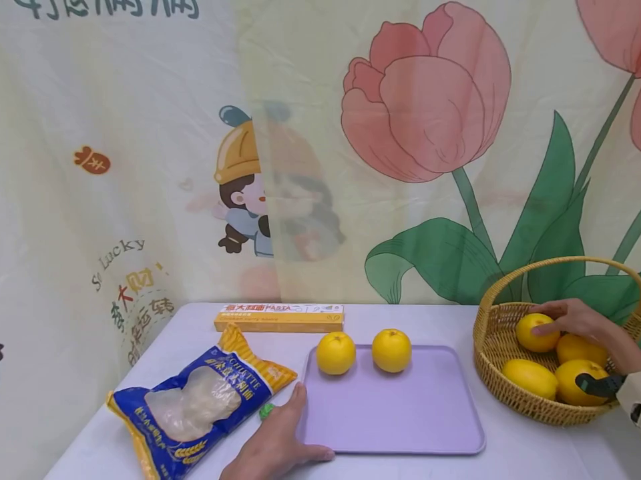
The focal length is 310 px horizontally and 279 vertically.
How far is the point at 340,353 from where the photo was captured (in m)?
0.565

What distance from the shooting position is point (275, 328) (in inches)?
28.14

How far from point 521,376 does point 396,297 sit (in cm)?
33.9

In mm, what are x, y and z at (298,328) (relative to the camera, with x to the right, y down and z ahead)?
(-46, 215, 701)

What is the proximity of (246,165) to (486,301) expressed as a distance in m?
0.518

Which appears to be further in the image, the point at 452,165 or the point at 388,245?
the point at 388,245

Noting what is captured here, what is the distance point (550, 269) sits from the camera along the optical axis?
2.205 feet

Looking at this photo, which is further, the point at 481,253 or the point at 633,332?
the point at 481,253

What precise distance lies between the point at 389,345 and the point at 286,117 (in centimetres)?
48.7

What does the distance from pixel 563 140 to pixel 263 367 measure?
70.9 centimetres

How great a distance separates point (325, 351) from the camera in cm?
57.2

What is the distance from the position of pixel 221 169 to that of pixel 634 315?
786 millimetres

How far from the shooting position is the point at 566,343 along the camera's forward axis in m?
0.530

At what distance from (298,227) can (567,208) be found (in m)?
0.556

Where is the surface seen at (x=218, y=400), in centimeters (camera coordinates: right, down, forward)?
(-15.7, 28.1, 51.8)

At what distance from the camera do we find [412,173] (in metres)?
0.586

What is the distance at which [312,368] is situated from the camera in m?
0.615

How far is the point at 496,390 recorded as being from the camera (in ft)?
1.664

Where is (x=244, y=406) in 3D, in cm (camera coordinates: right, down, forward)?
(-12.1, 30.2, 53.2)

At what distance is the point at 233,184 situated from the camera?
66.3 centimetres

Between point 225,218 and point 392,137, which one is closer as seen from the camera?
point 392,137
